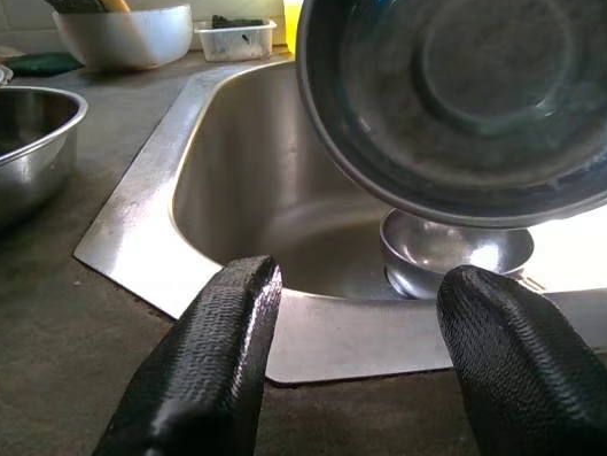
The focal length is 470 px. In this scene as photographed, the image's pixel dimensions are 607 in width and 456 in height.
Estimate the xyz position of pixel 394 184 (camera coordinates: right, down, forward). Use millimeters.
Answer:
(38, -18, 196)

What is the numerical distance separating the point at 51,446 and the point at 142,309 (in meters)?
0.047

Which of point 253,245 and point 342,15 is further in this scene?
point 253,245

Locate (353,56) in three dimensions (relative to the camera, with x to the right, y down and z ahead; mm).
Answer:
(23, -78, 214)

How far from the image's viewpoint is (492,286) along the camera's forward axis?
0.085 metres

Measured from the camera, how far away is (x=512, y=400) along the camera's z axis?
0.067 meters

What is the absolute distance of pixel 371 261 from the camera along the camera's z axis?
50.2cm

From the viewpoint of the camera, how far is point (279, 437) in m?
0.101

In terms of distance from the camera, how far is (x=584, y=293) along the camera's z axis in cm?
13.5

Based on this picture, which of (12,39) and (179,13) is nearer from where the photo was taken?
(179,13)

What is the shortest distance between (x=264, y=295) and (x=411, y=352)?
0.157 feet

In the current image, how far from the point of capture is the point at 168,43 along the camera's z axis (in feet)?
1.644

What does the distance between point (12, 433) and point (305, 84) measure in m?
0.156

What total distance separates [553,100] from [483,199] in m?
0.051

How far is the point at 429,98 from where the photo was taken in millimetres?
210

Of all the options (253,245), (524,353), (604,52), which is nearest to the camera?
(524,353)

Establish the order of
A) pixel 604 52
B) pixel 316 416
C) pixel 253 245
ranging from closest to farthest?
pixel 316 416
pixel 604 52
pixel 253 245

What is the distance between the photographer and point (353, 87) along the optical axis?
0.705ft

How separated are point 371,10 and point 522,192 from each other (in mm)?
104

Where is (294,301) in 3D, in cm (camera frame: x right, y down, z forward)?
(-0.3, 2.2, 14.1)

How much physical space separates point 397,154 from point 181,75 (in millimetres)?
338

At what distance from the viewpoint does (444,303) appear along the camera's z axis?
0.103 meters

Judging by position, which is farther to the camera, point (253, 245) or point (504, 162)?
point (253, 245)
